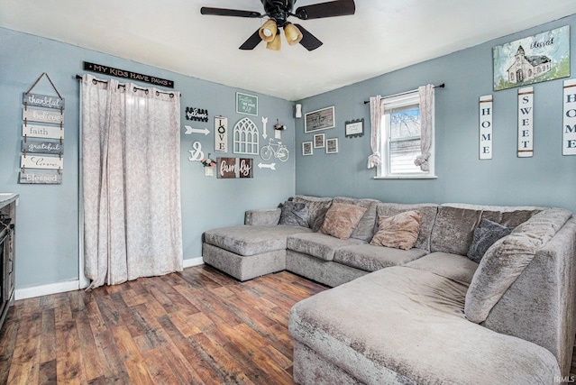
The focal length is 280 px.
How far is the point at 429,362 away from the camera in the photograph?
108 cm

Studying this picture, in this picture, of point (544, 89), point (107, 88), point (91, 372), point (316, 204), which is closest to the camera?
point (91, 372)

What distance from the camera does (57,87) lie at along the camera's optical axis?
2.89 meters

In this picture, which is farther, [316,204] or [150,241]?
[316,204]

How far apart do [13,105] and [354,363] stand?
3649mm

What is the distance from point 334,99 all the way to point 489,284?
3575mm

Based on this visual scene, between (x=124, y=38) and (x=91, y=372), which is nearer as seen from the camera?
(x=91, y=372)

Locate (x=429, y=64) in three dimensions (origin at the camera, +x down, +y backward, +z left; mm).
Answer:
(-1490, -3272, -1647)

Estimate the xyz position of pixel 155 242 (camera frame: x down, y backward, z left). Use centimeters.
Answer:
(62, -342, 162)

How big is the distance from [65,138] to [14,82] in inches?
24.5

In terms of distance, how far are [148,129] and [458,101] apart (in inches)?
140

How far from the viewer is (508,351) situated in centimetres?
114

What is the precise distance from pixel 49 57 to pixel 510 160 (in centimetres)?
470

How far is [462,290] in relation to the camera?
1.84m

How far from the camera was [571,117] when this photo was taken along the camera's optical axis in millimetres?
2383

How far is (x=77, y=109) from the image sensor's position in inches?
118

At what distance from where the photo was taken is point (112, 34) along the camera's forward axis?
8.94 feet

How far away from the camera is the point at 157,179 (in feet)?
11.3

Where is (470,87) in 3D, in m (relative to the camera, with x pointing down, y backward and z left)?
(-1.10, -2.94, -1.91)

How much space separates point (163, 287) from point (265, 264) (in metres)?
1.15

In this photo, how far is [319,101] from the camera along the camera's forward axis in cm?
459

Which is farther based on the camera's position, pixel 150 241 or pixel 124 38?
pixel 150 241

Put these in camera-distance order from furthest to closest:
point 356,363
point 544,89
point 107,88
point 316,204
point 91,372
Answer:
point 316,204 → point 107,88 → point 544,89 → point 91,372 → point 356,363
